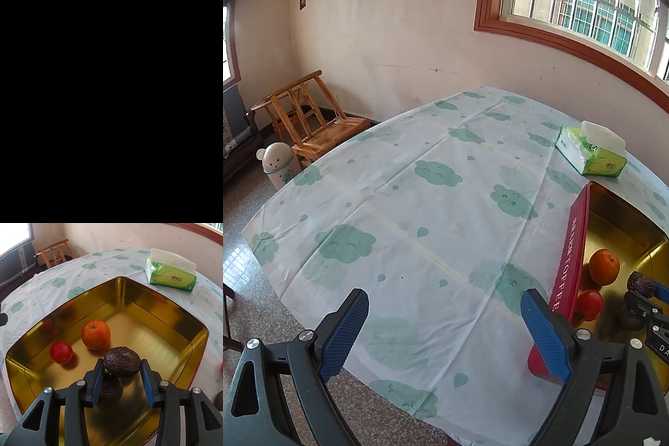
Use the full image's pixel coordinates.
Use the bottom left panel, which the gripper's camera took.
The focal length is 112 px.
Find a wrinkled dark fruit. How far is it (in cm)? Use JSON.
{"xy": [122, 362], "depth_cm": 10.3}
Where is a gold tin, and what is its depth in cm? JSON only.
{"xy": [190, 326], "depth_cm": 14.7}
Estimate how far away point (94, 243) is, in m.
1.109
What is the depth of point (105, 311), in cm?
19.8
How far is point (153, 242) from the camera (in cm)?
63.4
